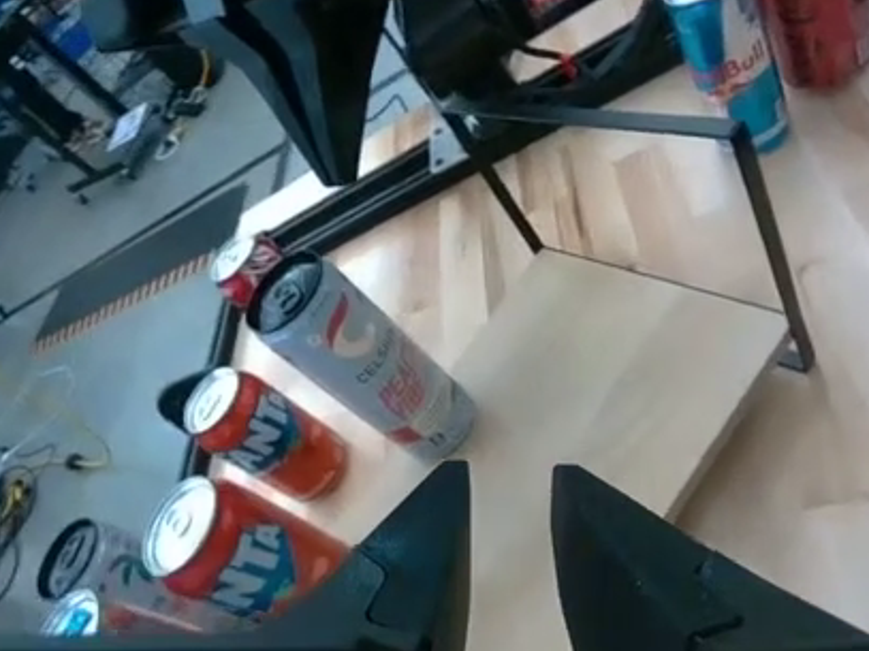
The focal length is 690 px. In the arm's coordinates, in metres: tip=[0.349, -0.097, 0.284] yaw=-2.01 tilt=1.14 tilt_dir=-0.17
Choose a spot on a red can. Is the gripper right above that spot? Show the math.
Red can: at (244, 421)
Spot straight below the gripper: below the image
Error right in the image: about -0.285 m
Error up in the image: about 0.240 m
Image right, in the arm's axes = (cos(yaw), sin(yaw)) = (cos(-2.01), sin(-2.01)) = (-0.425, -0.905)
Image up, in the arm's axes = (-sin(yaw), cos(yaw)) = (0.905, -0.425)
Move = error right * image right + error up * image up = -0.285 * (-0.425, -0.905) + 0.240 * (0.905, -0.425) = (0.338, 0.156) m
Goal = tip + move = (0.349, -0.097) + (0.338, 0.156) = (0.687, 0.059) m
Length of the move = sqrt(0.338^2 + 0.156^2) = 0.372 m
Lined up (within 0.02 m)? 0.372 >= 0.02, so no
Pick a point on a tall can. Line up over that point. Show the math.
Tall can: at (317, 321)
Spot straight below the gripper: below the image
Error right in the image: about -0.146 m
Error up in the image: about 0.198 m
Image right, in the arm's axes = (cos(yaw), sin(yaw)) = (cos(-2.01), sin(-2.01)) = (-0.425, -0.905)
Image up, in the arm's axes = (-sin(yaw), cos(yaw)) = (0.905, -0.425)
Move = error right * image right + error up * image up = -0.146 * (-0.425, -0.905) + 0.198 * (0.905, -0.425) = (0.241, 0.048) m
Goal = tip + move = (0.349, -0.097) + (0.241, 0.048) = (0.590, -0.049) m
Length of the move = sqrt(0.241^2 + 0.048^2) = 0.246 m
Lined up before the move (within 0.02 m)? 0.246 >= 0.02, so no
